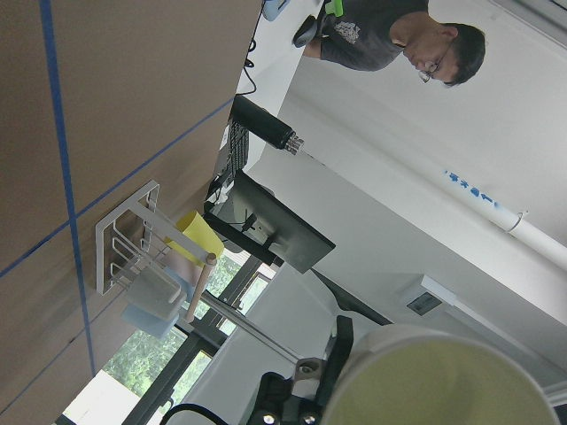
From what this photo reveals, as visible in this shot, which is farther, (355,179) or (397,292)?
(397,292)

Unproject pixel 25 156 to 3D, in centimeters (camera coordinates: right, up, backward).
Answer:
(-25.3, 5.7, -40.2)

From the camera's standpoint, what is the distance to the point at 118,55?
1.424ft

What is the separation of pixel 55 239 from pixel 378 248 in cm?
233.1

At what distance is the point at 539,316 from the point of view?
94.11 inches

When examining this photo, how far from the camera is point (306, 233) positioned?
1.054 m

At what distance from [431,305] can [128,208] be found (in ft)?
7.909

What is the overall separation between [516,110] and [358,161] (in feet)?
3.170

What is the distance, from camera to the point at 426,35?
1453 millimetres

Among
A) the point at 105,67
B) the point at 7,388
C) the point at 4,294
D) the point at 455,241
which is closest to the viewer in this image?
the point at 105,67

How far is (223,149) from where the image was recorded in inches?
42.61

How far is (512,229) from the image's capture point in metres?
2.482

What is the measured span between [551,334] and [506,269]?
473mm

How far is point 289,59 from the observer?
4.420 ft

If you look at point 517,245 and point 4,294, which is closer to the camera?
point 4,294

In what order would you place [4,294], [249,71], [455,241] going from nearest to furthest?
[4,294] → [249,71] → [455,241]

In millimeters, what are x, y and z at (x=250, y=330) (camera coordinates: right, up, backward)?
(-110, -386, -1360)

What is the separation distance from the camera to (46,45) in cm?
34.6

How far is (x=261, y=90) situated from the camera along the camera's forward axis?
1.293 metres

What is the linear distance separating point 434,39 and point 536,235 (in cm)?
158.3

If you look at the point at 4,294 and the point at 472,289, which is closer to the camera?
the point at 4,294

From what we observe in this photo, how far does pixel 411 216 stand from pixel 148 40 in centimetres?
218.8

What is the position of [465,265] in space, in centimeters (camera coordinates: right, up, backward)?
(107.0, -30.0, -241.6)
